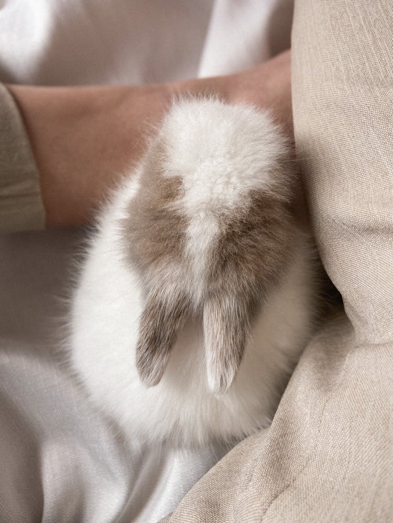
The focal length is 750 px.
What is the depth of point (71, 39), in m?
0.421
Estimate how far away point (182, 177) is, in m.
0.304
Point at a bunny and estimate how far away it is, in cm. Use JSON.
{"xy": [197, 281], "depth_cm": 30.2}
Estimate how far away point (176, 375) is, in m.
0.328
